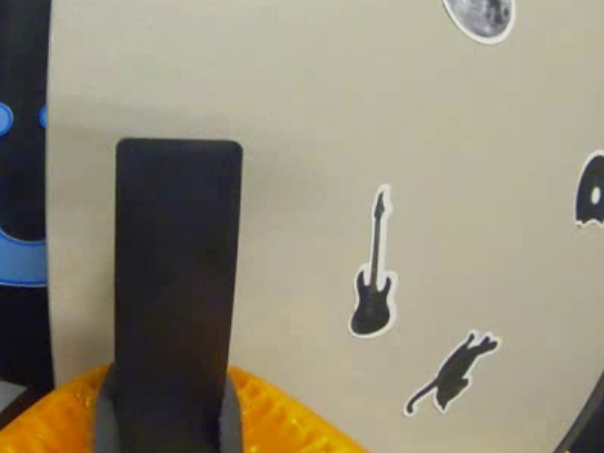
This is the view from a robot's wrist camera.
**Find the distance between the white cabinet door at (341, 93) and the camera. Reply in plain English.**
The white cabinet door at (341, 93) appears at a camera distance of 5.6 in.

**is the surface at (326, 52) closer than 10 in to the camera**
Yes.

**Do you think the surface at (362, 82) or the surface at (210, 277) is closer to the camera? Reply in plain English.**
Between the surface at (362, 82) and the surface at (210, 277), the one that comes first in depth is the surface at (210, 277).

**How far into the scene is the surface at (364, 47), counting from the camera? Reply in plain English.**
The surface at (364, 47) is at a depth of 5.6 in.

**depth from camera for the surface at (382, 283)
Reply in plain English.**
The surface at (382, 283) lies at roughly 6.4 in from the camera.

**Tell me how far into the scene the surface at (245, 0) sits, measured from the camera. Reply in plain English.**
Relative to the camera, the surface at (245, 0) sits at a depth of 4.9 in.

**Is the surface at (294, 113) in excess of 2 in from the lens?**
Yes.

